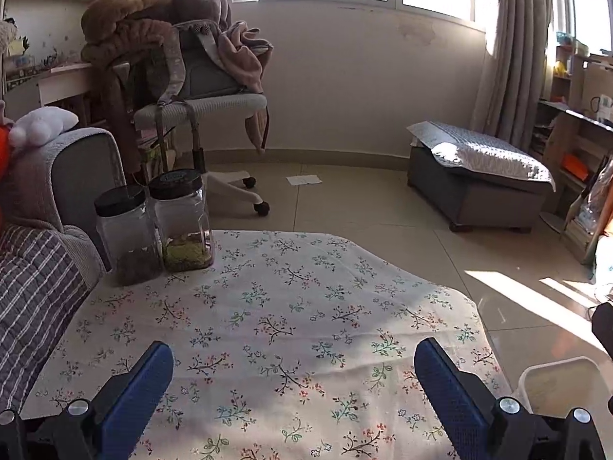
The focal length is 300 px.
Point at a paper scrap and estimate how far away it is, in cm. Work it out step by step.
Position in the image: (295, 181)
Edges: (288, 181), (319, 178)
Size in the image = sqrt((319 - 288)^2 + (181 - 178)^2) = 31 px
Real size ≈ 16.9 cm
Distance = focal length * real size / size in the image = 300 * 16.9 / 31 = 163.5 cm
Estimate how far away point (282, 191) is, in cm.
144.3
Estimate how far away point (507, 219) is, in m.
1.111
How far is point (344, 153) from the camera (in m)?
1.756
